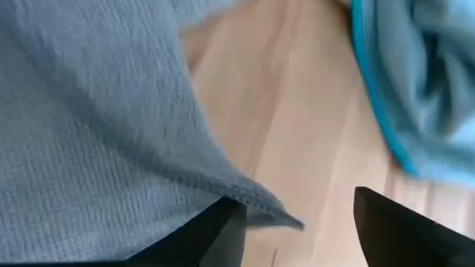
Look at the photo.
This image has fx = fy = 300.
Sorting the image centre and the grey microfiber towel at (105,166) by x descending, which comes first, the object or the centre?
the centre
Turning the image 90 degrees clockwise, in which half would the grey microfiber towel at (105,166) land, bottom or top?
top
